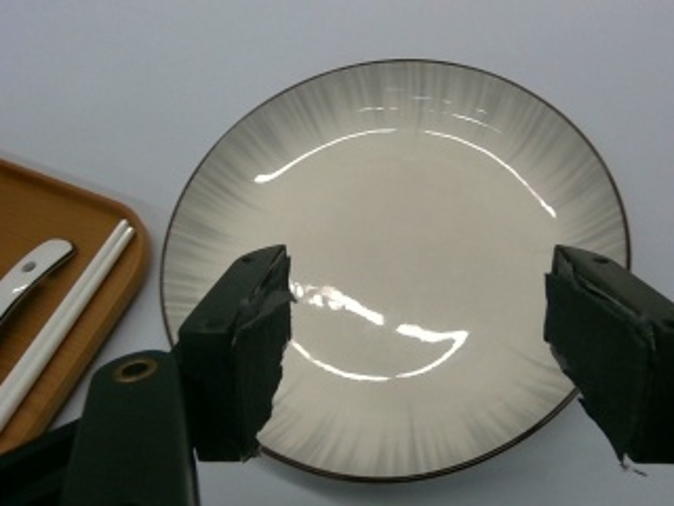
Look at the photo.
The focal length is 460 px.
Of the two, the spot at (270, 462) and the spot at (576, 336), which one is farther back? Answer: The spot at (270, 462)
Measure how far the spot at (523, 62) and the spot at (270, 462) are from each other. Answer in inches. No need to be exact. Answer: 9 inches
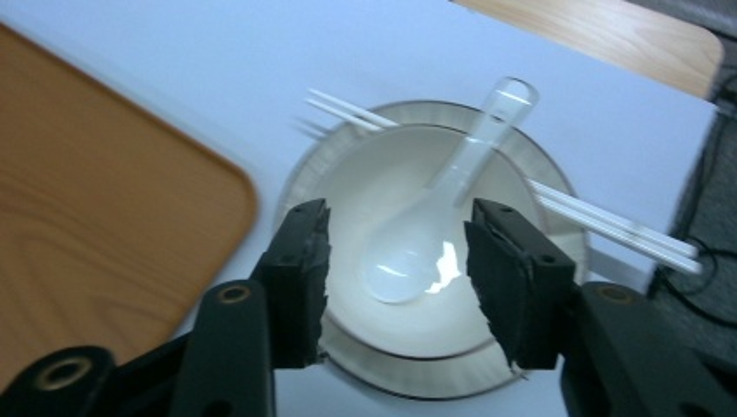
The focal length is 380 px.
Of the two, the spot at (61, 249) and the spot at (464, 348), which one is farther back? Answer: The spot at (61, 249)
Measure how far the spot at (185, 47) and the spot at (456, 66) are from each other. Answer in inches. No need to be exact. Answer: 9 inches
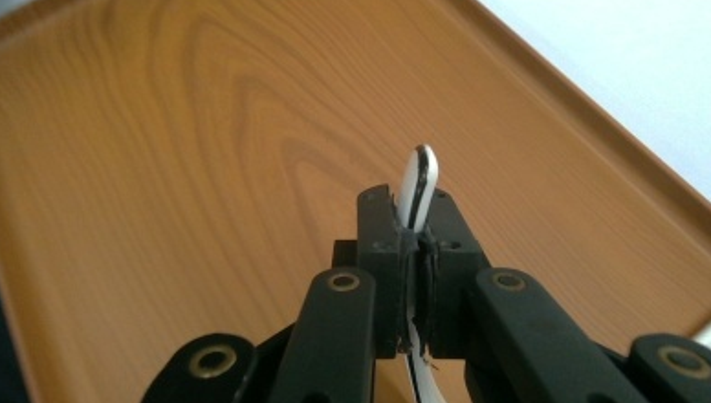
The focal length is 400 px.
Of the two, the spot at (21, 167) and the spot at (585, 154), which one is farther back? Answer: The spot at (21, 167)
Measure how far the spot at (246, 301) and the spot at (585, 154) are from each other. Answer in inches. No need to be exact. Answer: 7 inches
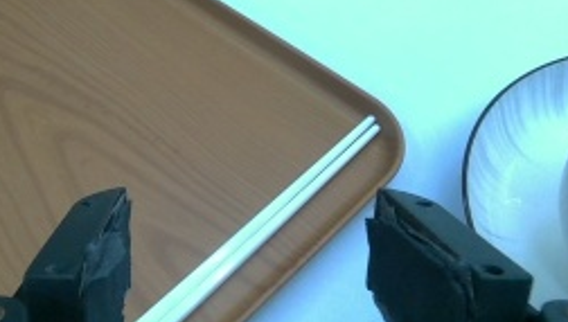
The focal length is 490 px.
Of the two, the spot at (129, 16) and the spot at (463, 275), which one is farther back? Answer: The spot at (129, 16)
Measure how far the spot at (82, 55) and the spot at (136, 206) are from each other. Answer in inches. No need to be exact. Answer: 4 inches
